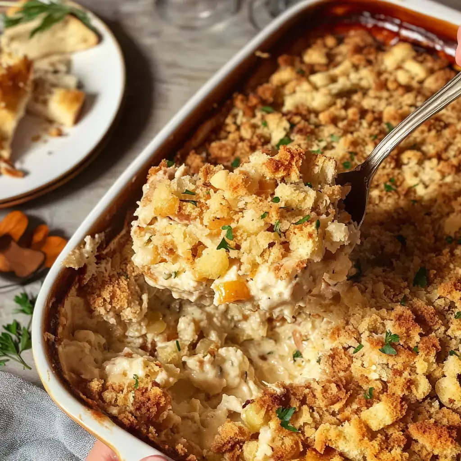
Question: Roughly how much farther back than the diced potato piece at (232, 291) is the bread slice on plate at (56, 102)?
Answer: 0.189 meters.

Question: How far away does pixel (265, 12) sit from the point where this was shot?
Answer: 0.734 meters.

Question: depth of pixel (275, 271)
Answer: 0.442 meters.

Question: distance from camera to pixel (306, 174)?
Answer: 0.475 meters.

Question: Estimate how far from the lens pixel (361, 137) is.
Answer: 0.550 meters.

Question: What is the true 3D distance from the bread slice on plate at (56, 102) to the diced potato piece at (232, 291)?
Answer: 0.273 meters.

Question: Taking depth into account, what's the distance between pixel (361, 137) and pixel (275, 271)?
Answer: 0.154 meters.

